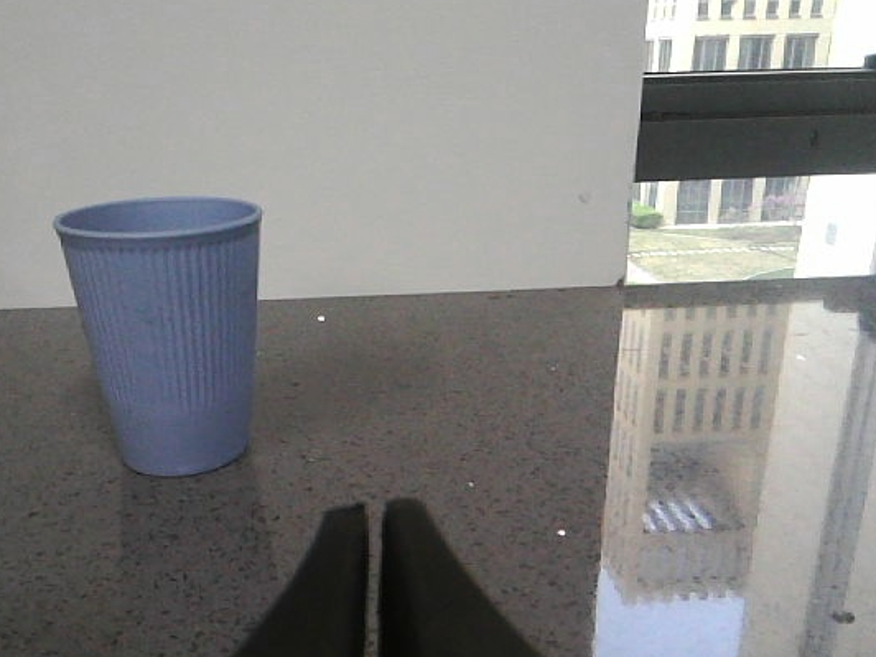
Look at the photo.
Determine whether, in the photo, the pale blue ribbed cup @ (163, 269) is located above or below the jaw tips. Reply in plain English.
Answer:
In the photo, the pale blue ribbed cup @ (163, 269) is above the jaw tips.
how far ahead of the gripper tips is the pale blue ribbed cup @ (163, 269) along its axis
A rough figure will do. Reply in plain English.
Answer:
Close to 7 inches.
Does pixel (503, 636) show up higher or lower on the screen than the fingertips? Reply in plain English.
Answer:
Pixel (503, 636) is lower in the shot.
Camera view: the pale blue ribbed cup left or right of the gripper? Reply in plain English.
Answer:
Should be left.
